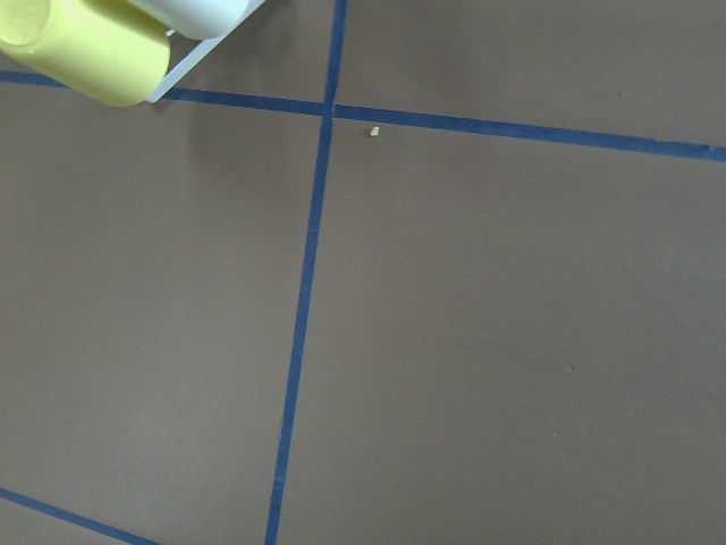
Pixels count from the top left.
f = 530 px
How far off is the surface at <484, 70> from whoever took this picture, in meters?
0.377

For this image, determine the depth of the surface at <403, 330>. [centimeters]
40.5

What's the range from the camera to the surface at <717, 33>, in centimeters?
34.2

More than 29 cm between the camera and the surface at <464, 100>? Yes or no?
yes

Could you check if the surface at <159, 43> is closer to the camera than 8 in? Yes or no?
no

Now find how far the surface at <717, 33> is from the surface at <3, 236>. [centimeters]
59.4

